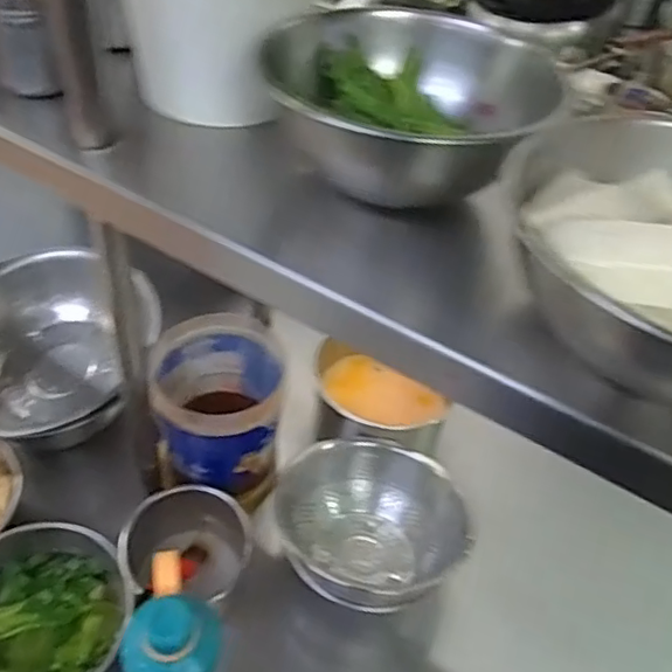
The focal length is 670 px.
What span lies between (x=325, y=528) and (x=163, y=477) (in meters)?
0.181

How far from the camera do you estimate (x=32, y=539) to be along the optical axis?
26.15 inches

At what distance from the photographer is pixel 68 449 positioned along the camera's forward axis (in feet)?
2.663

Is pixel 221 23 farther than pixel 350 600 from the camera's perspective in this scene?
No

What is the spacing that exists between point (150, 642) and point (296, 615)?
1.203ft

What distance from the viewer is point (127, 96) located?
1.538 ft

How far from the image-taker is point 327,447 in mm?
692

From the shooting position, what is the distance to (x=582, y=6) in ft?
6.891

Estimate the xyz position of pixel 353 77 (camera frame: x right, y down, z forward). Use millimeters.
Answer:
(11, -161, 409)

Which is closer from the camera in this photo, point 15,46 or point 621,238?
point 621,238

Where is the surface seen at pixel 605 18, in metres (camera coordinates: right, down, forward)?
(0.919, -1.085, 2.279)

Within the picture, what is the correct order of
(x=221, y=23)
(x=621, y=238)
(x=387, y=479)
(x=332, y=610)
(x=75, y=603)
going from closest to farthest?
(x=621, y=238)
(x=221, y=23)
(x=75, y=603)
(x=387, y=479)
(x=332, y=610)

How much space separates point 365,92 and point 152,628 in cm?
37.3

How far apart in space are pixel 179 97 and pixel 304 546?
0.472 m

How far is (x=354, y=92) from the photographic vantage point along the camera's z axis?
0.410 meters

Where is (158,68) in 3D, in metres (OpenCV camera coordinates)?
(-0.115, -0.174, 0.421)

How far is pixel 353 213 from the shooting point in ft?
1.366

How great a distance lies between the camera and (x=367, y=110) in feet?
1.349

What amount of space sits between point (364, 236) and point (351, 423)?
0.411m

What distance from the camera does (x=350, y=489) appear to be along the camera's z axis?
71.3cm

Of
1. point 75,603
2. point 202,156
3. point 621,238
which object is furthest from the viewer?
point 75,603

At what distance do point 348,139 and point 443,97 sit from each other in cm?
9.5

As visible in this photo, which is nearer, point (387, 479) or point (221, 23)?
point (221, 23)
